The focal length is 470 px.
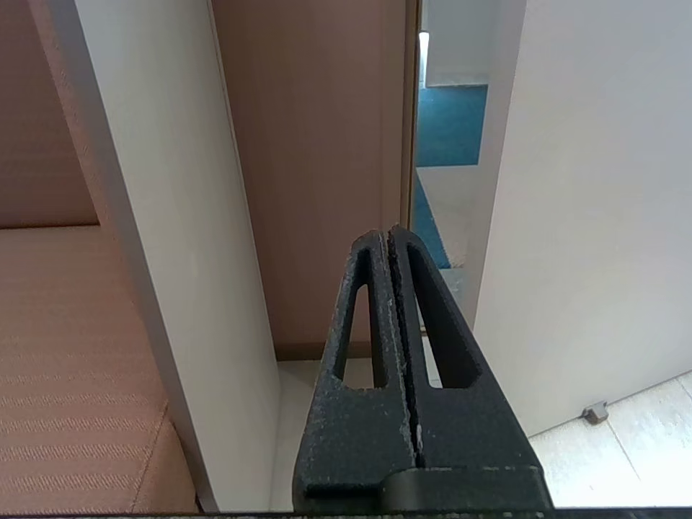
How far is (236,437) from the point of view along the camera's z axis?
0.617m

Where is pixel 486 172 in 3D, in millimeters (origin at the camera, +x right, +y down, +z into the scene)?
(170, -105, 571)

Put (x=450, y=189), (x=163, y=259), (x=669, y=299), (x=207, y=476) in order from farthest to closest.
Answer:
1. (x=450, y=189)
2. (x=669, y=299)
3. (x=207, y=476)
4. (x=163, y=259)

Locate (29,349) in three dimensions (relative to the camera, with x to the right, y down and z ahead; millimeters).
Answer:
(-369, 105, 537)

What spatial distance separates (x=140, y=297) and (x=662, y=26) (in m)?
0.596

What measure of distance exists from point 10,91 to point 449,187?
147.4 centimetres

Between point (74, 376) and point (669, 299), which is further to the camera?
point (669, 299)

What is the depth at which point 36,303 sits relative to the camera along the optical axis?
1.999 feet

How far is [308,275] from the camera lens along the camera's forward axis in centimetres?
100.8

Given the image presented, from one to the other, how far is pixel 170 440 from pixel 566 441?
737 mm

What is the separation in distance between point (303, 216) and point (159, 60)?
50.8 centimetres

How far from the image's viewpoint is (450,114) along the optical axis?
2463mm

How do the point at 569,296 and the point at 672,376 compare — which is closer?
the point at 569,296

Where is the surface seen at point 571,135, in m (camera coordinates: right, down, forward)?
(0.261, -0.143, 0.544)

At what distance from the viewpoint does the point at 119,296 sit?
0.614 metres

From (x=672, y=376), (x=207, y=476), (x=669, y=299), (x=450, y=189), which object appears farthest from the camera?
(x=450, y=189)

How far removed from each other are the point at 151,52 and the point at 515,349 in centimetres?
62.0

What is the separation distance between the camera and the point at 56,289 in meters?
0.632

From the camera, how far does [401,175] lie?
0.831 metres

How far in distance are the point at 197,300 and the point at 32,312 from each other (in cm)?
25.9

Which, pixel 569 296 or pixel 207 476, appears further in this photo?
pixel 569 296

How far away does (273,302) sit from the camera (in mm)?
1037

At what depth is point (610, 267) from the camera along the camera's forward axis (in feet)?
2.264
